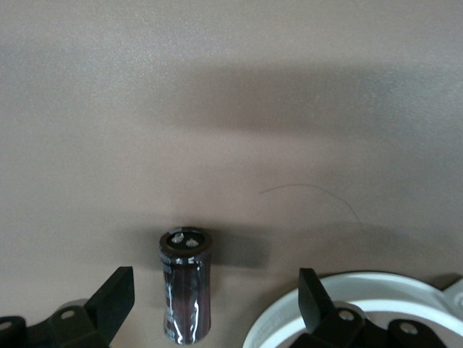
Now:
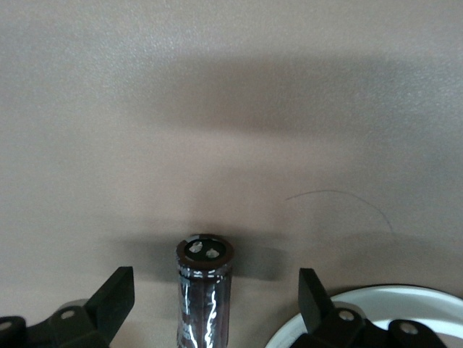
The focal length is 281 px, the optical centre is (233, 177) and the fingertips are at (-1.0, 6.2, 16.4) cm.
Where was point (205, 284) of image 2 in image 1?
[185, 270]
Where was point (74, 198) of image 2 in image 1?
[68, 196]
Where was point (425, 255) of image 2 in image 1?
[390, 243]
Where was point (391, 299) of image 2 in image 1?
[361, 285]
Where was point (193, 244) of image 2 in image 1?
[175, 235]
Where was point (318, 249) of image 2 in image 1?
[291, 239]
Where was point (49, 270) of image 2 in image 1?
[47, 263]
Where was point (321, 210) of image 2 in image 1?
[292, 203]
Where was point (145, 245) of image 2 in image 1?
[134, 238]
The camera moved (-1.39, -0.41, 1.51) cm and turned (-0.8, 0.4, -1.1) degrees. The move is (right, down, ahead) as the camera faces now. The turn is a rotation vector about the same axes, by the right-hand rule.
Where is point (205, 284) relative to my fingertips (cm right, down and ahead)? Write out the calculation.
Same point in image 1: (185, 270)
Lens distortion: small
Without the rotation = (185, 270) rotated by (0.8, -0.4, 1.1) degrees = (181, 265)
Shift in x = 181 - 205 = -24 px
Pixels from centre = 181 - 233 = -52 px
Depth = (focal length * move right - pixels from centre * move ahead) / shift = (281 * (-1.39) - (-52) * 1.51) / (-24) = (-390.59 - (-78.52)) / (-24) = -312.07 / (-24) = 13.0 cm
Right of the camera = (x - centre x) * depth / focal length = (205 - 233) * 13.0 / 281 = -1.3 cm
Down from the camera = (y - centre y) * depth / focal length = (284 - 177) * 13.0 / 281 = 5.0 cm
Offset = (right, down, depth) - fingertips = (-1.3, 5.0, 13.0) - (-1.0, 6.2, 16.4) = (-0.3, -1.2, -3.4) cm
Between the fingers? maybe
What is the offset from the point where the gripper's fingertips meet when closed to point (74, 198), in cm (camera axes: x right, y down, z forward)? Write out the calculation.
Same point in image 1: (68, 196)
Lens distortion: small
Without the rotation = (68, 196) rotated by (0.8, -0.4, 1.1) degrees = (65, 189)
Shift in x = 65 - 74 = -9 px, too small to triangulate
Depth by eye ≈ 15.0 cm
Right of the camera = (x - centre x) * depth / focal length = (74 - 233) * 15.0 / 281 = -8.5 cm
Down from the camera = (y - centre y) * depth / focal length = (198 - 177) * 15.0 / 281 = 1.1 cm
Offset = (right, down, depth) - fingertips = (-8.5, 1.1, 15.0) - (-1.0, 6.2, 16.4) = (-7.5, -5.1, -1.4) cm
Between the fingers? no
